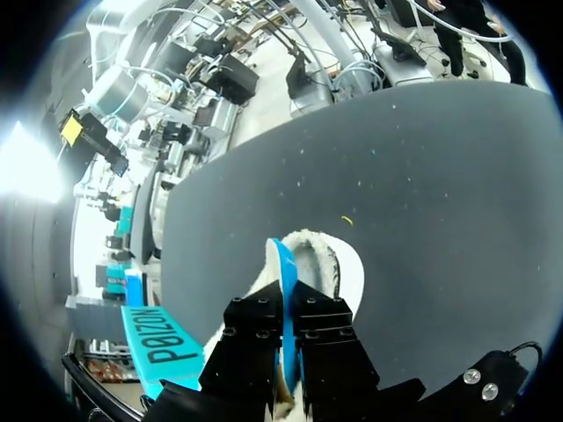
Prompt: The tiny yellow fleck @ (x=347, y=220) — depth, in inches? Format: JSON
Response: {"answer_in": 6.7}

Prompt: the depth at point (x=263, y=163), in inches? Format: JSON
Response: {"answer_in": 10.3}

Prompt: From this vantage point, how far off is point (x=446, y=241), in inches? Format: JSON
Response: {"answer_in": 4.3}

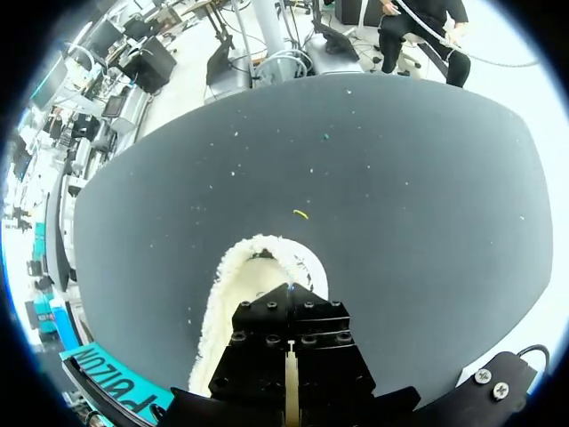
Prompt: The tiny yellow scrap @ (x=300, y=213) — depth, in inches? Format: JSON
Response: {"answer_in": 6.0}

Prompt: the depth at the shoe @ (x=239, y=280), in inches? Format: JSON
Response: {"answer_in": 4.5}

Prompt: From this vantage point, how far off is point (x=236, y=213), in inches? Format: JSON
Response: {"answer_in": 6.3}

